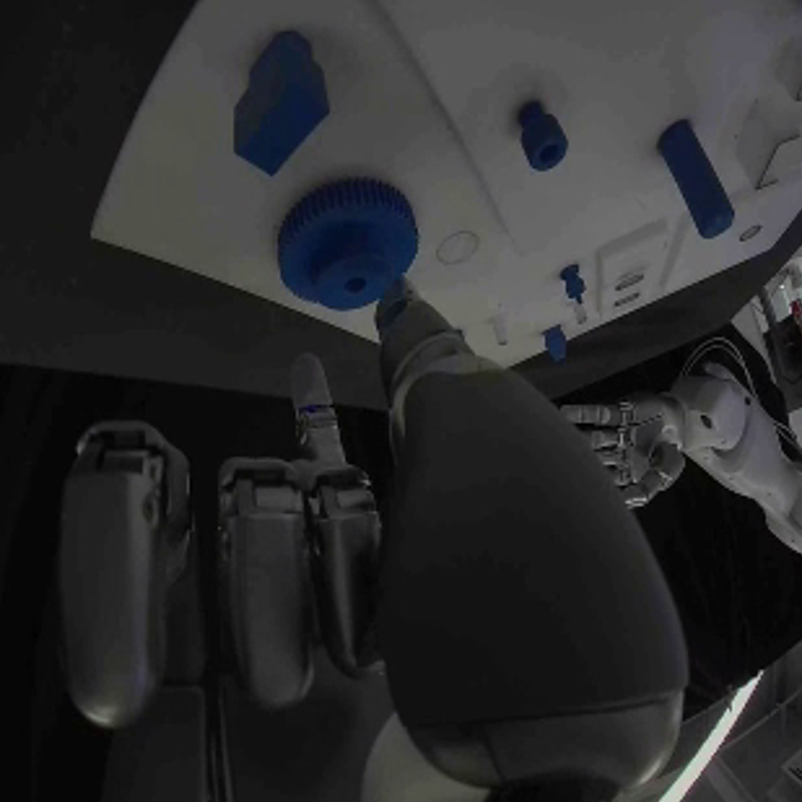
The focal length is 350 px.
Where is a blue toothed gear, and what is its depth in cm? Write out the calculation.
Pixel: (341, 245)
Endpoints: (347, 180), (347, 307)
Size in pixels = 307 - 180 = 127 px
Real size ≈ 4.7 cm
Depth = focal length × real size / size in pixels = 350 × 4.7 / 127 = 13.0 cm
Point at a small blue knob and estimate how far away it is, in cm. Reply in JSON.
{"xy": [546, 146], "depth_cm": 8.7}
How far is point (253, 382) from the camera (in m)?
0.265
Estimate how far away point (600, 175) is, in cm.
11.9
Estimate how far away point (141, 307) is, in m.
0.145
